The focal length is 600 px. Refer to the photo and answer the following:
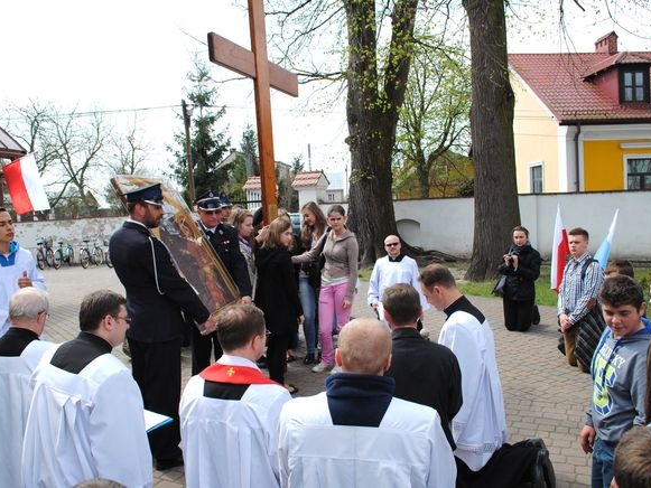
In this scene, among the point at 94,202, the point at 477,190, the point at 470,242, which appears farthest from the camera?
the point at 94,202

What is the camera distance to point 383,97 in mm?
16802

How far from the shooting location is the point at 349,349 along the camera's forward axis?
2232 millimetres

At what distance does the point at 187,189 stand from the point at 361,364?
31404 millimetres

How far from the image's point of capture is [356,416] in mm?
2109

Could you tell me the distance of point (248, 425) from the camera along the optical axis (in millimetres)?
2545

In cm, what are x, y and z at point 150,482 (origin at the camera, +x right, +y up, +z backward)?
(-79, -109, -271)

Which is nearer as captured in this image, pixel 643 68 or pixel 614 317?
pixel 614 317

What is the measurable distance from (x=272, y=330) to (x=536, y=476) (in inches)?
117

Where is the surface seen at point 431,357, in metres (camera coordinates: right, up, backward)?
(0.51, -0.55, -2.87)

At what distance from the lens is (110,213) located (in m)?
37.3

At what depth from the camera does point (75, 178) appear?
4146 centimetres

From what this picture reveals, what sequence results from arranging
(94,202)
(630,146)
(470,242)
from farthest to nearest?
(94,202) → (630,146) → (470,242)

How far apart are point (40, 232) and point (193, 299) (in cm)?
2665

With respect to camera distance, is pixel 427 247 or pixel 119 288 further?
pixel 427 247

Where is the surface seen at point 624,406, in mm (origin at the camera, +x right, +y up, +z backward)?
(1477, -805, -2928)

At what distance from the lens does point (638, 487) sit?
1425 mm

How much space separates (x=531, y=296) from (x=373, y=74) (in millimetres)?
9327

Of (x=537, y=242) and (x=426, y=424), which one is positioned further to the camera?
(x=537, y=242)

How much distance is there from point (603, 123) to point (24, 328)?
81.6ft

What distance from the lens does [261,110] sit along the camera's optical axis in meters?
5.34

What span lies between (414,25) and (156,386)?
44.8 feet

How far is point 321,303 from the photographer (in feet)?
22.6
